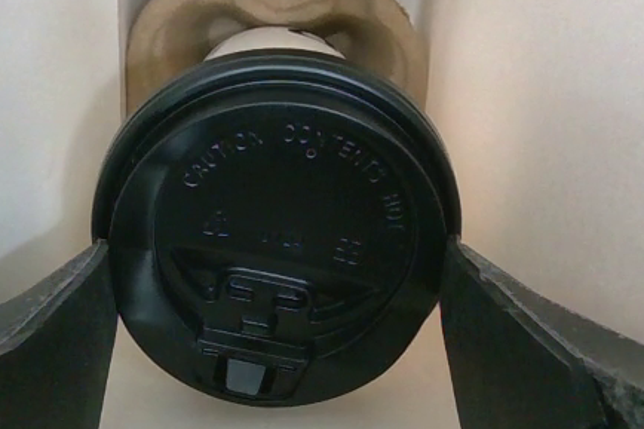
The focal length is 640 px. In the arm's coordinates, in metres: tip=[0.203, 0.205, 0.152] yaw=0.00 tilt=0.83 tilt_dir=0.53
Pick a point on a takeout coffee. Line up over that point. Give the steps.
Takeout coffee: at (275, 227)
Going straight down, the gripper lands at: (280, 256)
Offset right in the image ≈ -0.006 m
Offset up in the image ≈ 0.012 m
Image right, in the arm's axes = (cos(yaw), sin(yaw)) = (cos(0.00), sin(0.00)) = (1.000, 0.000)
Image up, in the arm's axes = (-sin(yaw), cos(yaw)) = (0.000, 1.000)
Move = offset right × image right + offset up × image up = -0.006 × (1.000, 0.000) + 0.012 × (0.000, 1.000) = (-0.006, 0.012) m
Target = tip + move = (0.203, 0.205) + (-0.006, 0.012) = (0.197, 0.217) m
Length of the move = √((-0.006)² + 0.012²) = 0.013 m
Already lined up (within 0.02 m)? 0.013 < 0.02, so yes
